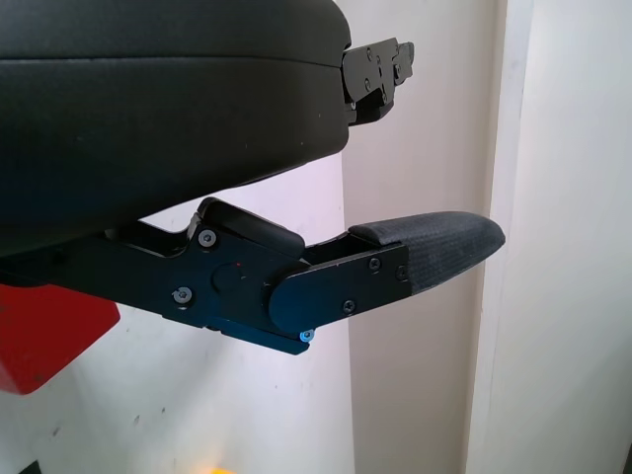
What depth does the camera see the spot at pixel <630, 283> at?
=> The z-distance from the camera to the spot at pixel <630, 283> is 50.2 cm.
